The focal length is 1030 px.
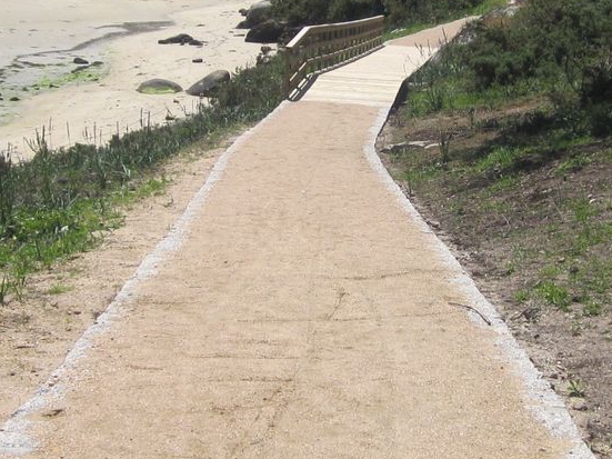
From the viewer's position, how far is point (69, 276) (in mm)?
8206

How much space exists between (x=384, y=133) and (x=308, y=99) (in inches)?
134

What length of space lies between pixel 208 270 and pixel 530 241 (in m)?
2.76

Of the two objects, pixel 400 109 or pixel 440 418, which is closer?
pixel 440 418

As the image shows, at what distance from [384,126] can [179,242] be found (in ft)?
28.2

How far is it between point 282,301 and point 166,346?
3.88ft

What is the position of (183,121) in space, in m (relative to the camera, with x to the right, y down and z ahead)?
(-2.31, -2.05, 19.51)

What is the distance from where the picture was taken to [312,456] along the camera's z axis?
4835 millimetres

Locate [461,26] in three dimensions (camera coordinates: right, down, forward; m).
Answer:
(4.94, -6.45, 32.14)

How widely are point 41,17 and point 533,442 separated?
5232cm

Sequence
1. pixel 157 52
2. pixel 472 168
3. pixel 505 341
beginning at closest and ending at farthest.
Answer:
pixel 505 341
pixel 472 168
pixel 157 52

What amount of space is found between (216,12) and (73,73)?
29.1 meters

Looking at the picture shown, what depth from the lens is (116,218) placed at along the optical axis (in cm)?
1025

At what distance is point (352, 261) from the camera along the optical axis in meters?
8.36

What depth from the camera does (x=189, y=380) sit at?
580 centimetres

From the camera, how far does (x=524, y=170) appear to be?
36.3ft

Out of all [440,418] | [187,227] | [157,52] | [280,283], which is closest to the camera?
[440,418]

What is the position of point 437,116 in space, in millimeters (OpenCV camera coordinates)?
(2165, -1872, 16807)

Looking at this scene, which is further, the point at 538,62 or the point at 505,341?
the point at 538,62

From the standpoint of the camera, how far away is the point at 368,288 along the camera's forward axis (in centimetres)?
763

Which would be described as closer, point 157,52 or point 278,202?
point 278,202

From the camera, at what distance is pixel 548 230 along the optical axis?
8827mm

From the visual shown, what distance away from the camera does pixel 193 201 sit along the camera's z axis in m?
10.6
